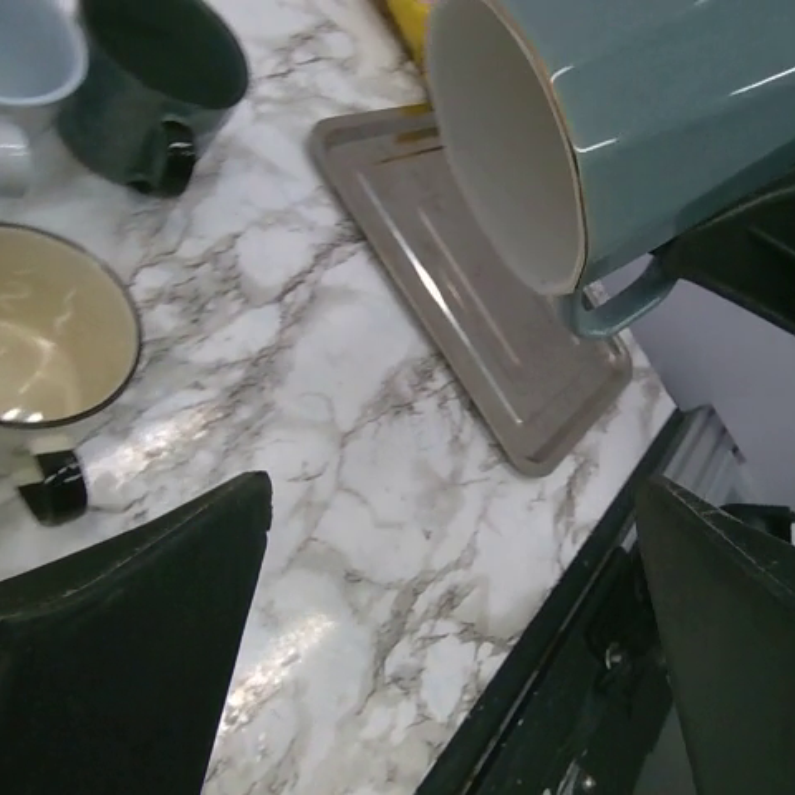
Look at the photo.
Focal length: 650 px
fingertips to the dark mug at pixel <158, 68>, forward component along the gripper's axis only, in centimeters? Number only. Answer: 33
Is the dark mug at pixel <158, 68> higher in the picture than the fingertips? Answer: yes
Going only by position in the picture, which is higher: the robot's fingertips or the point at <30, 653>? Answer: the robot's fingertips
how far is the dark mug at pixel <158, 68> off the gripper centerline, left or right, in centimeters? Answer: 19 to the left
